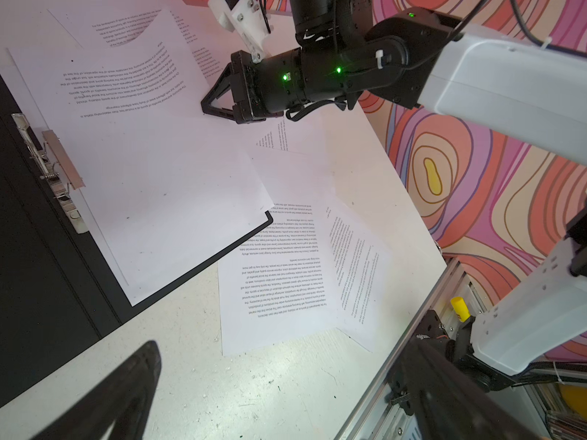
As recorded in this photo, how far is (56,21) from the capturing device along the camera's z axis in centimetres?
30.6

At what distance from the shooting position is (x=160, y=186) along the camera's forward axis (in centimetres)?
31.8

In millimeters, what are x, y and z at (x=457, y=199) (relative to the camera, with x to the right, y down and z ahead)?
(403, -48, 630)

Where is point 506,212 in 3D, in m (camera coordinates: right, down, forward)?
(0.468, -0.016, 0.571)

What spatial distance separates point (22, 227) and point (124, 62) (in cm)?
24.8

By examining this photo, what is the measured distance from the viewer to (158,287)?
0.932 ft

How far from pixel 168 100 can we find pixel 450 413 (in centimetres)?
43.1

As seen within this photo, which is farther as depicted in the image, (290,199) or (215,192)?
(290,199)

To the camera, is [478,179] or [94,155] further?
[478,179]

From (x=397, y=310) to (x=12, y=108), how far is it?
637 mm

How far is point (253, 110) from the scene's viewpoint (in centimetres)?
29.1

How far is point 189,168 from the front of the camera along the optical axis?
1.141ft

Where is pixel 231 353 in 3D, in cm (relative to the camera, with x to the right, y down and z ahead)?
(-8.0, 15.8, 31.0)

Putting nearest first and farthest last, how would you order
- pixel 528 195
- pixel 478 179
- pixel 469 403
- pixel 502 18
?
pixel 469 403, pixel 502 18, pixel 528 195, pixel 478 179

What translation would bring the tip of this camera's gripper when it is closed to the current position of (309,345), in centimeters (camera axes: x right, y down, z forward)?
(2.9, 12.5, 27.8)

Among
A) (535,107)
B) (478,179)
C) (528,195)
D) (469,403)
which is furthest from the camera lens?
(478,179)

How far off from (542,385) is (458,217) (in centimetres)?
47.8

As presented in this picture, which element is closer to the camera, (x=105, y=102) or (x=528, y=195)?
(x=105, y=102)

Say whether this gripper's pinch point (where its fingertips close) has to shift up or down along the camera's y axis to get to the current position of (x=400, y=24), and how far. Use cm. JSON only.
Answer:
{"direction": "up", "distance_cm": 20.8}

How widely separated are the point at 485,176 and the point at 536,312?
1.205 feet

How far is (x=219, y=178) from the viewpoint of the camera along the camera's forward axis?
1.213 ft

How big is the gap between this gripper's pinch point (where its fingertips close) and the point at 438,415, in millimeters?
52

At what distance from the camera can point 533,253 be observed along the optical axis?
56.3 cm

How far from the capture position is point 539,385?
685 millimetres

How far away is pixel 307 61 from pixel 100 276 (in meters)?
0.313

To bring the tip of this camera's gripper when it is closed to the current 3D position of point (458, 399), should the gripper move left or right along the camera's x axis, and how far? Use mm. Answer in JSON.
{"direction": "right", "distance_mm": 49}

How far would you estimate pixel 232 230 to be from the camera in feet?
1.169
